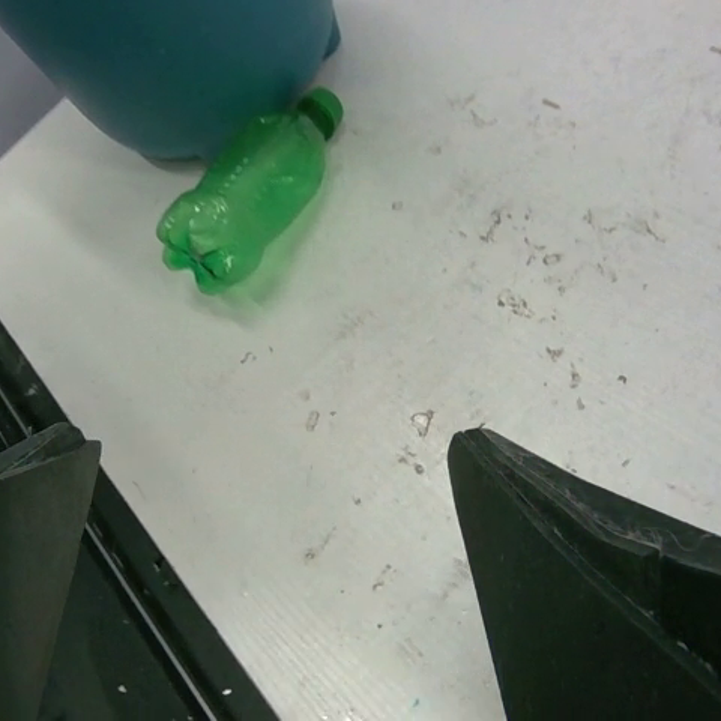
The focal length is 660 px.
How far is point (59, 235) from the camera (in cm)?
51.0
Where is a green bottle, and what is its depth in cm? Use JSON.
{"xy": [220, 226], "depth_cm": 36.0}
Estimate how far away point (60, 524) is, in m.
0.128
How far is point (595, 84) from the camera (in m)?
0.384
